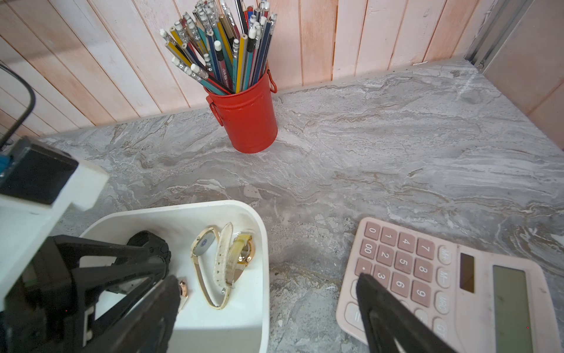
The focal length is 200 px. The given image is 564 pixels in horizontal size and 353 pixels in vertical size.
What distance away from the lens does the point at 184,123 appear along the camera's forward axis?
17.60 inches

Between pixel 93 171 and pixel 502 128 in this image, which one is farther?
pixel 502 128

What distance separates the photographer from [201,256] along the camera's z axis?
10.72 inches

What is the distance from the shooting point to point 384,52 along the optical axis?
39.4cm

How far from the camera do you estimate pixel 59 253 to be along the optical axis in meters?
0.148

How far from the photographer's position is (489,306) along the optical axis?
173mm

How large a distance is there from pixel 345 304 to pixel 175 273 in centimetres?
21.5

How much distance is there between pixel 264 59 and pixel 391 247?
0.840 ft

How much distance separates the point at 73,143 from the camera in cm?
50.0

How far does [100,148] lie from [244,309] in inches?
18.99

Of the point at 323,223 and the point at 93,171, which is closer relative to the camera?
the point at 93,171

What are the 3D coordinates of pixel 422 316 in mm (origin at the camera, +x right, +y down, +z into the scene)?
(142, 123, 183)

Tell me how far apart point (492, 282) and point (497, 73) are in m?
0.375

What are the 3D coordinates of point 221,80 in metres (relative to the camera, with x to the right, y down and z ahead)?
(-0.063, -0.113, 0.254)

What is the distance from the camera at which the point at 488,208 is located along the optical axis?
0.782ft

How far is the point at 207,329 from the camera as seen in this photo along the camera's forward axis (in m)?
0.224

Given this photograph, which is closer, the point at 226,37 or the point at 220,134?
the point at 226,37

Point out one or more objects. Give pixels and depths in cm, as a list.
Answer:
- pink calculator (442, 275): 19.4 cm
